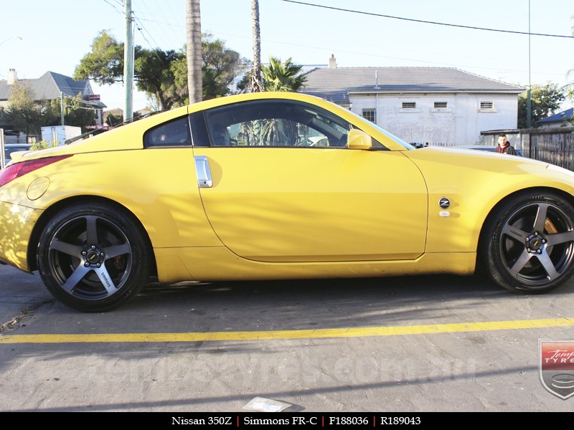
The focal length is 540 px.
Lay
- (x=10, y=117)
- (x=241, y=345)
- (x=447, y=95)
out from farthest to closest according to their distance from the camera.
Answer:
(x=10, y=117) > (x=447, y=95) > (x=241, y=345)

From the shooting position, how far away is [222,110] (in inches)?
156

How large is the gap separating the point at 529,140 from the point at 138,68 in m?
29.1

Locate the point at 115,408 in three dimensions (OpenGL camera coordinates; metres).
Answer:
(-0.77, -0.87, -2.45)

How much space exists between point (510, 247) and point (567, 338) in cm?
96

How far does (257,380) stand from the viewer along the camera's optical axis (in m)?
2.69

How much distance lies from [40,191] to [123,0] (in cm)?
1045

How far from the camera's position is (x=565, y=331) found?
3235 millimetres

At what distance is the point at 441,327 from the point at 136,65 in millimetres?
41853

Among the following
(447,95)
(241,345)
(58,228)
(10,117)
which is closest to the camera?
(241,345)

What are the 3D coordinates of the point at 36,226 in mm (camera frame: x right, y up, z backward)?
(-1742, -82, -3820)

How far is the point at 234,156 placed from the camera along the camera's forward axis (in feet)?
12.5

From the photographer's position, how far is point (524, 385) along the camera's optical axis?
256 cm

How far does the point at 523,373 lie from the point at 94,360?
225 centimetres

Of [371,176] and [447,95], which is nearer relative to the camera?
[371,176]

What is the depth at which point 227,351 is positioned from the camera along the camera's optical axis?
3.08 m

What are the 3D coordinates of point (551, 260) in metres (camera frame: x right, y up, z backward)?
(1.93, -0.33, -3.94)

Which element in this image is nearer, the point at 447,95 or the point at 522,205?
the point at 522,205

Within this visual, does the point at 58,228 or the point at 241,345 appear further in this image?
the point at 58,228

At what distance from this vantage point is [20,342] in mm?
3296

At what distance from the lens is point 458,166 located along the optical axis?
3870 millimetres

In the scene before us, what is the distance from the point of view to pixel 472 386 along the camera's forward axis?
255cm

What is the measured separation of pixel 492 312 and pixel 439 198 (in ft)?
2.79
